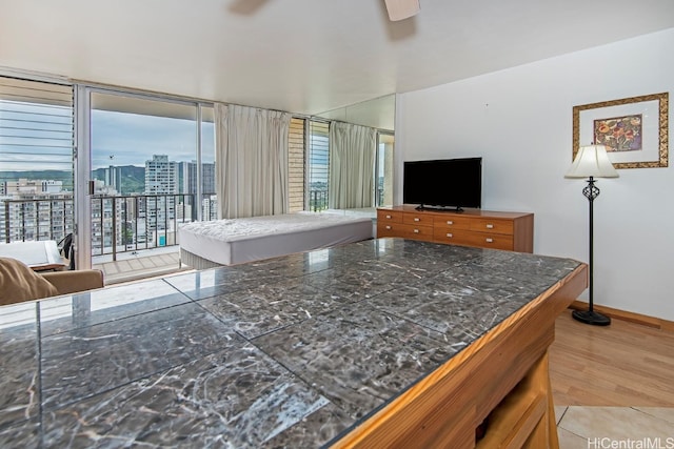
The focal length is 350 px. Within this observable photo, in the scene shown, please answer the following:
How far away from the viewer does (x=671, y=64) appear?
275cm

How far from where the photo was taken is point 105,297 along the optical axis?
1.10 metres

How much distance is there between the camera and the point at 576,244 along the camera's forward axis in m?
3.25

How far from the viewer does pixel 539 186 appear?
11.3 feet

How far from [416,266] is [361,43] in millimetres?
2263

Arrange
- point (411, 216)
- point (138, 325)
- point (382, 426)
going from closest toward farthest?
1. point (382, 426)
2. point (138, 325)
3. point (411, 216)

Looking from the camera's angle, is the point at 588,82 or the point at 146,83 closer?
the point at 588,82

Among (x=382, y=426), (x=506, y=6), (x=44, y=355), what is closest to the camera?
(x=382, y=426)

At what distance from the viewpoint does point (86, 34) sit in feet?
9.04

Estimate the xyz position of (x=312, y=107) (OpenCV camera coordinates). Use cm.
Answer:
(-38, -179, 540)

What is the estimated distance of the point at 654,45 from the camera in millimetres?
2803

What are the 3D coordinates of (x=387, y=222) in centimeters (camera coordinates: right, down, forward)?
(60, -3, 424)

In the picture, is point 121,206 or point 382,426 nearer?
point 382,426

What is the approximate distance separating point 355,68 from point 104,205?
4.01 meters

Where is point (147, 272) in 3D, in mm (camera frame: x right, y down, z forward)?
(-2501, 641, 4656)

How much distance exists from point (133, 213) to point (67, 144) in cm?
163

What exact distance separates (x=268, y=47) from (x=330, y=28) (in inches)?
26.2

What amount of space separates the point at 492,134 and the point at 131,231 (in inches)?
207

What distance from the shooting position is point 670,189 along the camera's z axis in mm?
2768

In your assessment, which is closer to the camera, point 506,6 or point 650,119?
point 506,6

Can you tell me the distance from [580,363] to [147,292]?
8.53 feet

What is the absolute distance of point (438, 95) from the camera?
167 inches

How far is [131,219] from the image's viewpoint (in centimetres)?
541
